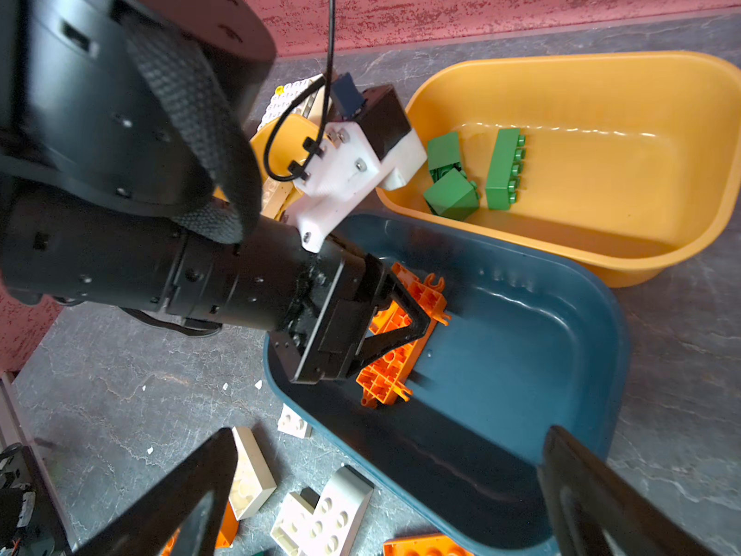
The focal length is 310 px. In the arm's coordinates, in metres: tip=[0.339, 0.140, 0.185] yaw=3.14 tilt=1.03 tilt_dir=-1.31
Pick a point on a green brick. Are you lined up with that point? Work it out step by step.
Green brick: at (504, 174)
Spot straight below the gripper: (472, 456)
Gap right in the picture: about 0.060 m
Gap up in the picture: about 0.200 m
Picture right, in the arm's axes = (cos(yaw), sin(yaw)) = (cos(3.14), sin(3.14)) = (-1.000, 0.002)
Picture up, in the arm's axes = (-sin(yaw), cos(yaw)) = (-0.002, -1.000)
Move = gap right * picture right + gap up * picture up = 0.060 * (-1.000, 0.002) + 0.200 * (-0.002, -1.000) = (-0.060, -0.200) m
Target = tip + move = (0.339, 0.140) + (-0.060, -0.200) = (0.279, -0.060) m
Length of the move = sqrt((-0.060)^2 + (-0.200)^2) = 0.209 m
Lined up (within 0.02 m)? 0.209 >= 0.02, so no
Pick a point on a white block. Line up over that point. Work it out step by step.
White block: at (254, 485)
Spot straight below the gripper: (472, 456)
Gap right in the picture: about -0.189 m
Gap up in the picture: about -0.022 m
Picture right, in the arm's axes = (cos(yaw), sin(yaw)) = (cos(3.14), sin(3.14)) = (-1.000, 0.002)
Picture up, in the arm's axes = (-sin(yaw), cos(yaw)) = (-0.002, -1.000)
Move = gap right * picture right + gap up * picture up = -0.189 * (-1.000, 0.002) + (-0.022) * (-0.002, -1.000) = (0.189, 0.022) m
Target = tip + move = (0.339, 0.140) + (0.189, 0.022) = (0.528, 0.162) m
Length of the move = sqrt(0.189^2 + 0.022^2) = 0.190 m
Lined up before moving (within 0.02 m)? 0.190 >= 0.02, so no
